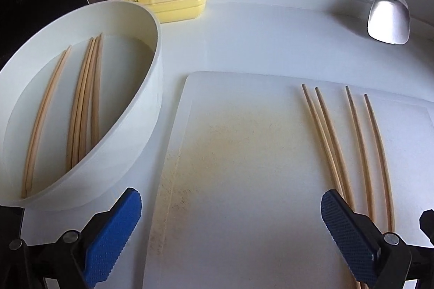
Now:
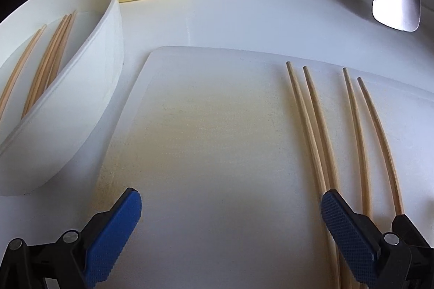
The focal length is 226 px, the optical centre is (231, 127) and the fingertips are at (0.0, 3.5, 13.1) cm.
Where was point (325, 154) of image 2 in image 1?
[338, 160]
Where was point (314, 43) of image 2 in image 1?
[320, 64]
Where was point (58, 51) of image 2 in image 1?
[95, 73]
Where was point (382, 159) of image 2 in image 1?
[378, 161]
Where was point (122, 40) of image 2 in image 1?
[161, 67]
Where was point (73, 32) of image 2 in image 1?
[106, 55]
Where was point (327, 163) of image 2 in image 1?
[340, 167]
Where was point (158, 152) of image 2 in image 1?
[210, 162]
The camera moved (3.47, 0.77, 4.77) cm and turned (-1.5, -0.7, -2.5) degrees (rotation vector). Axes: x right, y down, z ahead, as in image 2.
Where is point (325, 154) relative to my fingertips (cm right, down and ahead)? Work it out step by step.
Same point in image 1: (338, 160)
Lens distortion: too large to triangulate
Estimated depth ≈ 15.2 cm
Right of the camera ≈ 6.8 cm
Down from the camera ≈ 2.0 cm
Offset = (right, down, depth) − fingertips = (6.8, 2.0, 15.2) − (0.0, 3.5, 13.1) = (6.8, -1.5, 2.1) cm
Would the fingertips close on that exact spot? no
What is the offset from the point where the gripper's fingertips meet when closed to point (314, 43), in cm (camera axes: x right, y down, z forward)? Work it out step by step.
Same point in image 1: (320, 64)
Lens distortion: too large to triangulate
Estimated depth ≈ 23.2 cm
Right of the camera ≈ 9.3 cm
Down from the camera ≈ -9.5 cm
Offset = (right, down, depth) − fingertips = (9.3, -9.5, 23.2) − (0.0, 3.5, 13.1) = (9.3, -13.0, 10.1) cm
Would the fingertips close on that exact spot? no
